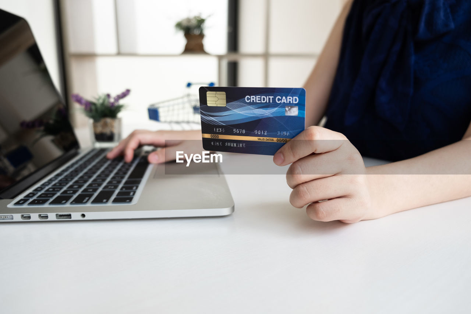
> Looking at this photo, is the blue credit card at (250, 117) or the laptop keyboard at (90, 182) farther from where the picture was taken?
The laptop keyboard
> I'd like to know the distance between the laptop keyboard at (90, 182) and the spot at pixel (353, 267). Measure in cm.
27.7 cm
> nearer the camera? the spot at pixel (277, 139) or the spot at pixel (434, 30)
The spot at pixel (277, 139)
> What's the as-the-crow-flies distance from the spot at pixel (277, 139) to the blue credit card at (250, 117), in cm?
2.9 cm
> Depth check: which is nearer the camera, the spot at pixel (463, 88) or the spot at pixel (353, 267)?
The spot at pixel (353, 267)
